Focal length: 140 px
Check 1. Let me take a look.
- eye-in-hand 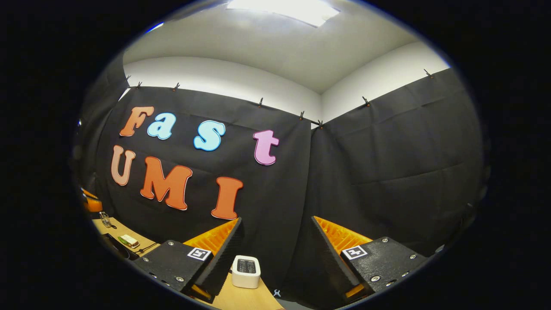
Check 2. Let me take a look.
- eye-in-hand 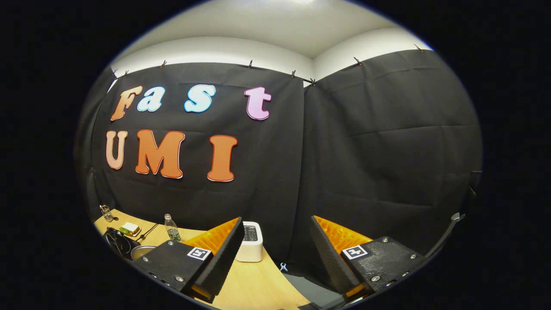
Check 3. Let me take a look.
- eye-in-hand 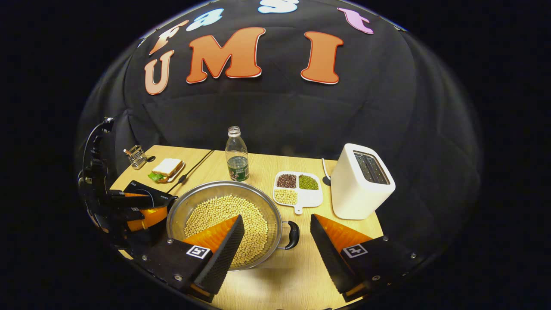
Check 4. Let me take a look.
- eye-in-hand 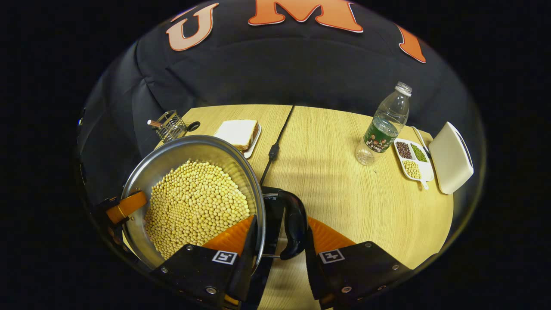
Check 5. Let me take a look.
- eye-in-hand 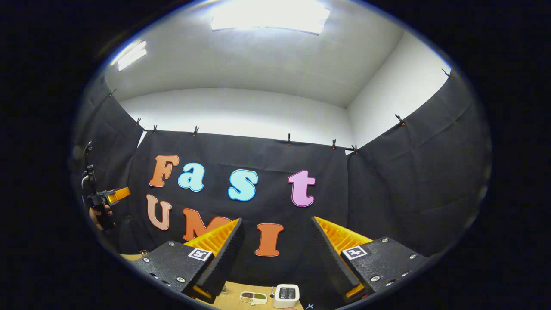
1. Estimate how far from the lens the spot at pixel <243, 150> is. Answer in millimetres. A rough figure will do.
around 713 millimeters
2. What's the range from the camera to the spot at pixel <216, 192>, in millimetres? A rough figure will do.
around 637 millimeters
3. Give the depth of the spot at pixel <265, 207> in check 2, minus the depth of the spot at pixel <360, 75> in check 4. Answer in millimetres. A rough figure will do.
592 millimeters
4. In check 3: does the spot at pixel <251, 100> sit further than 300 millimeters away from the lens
yes
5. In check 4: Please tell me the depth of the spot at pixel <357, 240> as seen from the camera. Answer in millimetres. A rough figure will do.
around 193 millimeters
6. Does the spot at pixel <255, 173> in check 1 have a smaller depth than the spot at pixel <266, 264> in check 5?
no
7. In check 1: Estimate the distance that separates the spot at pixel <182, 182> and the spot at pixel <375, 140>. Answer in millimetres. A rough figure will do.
around 1128 millimeters
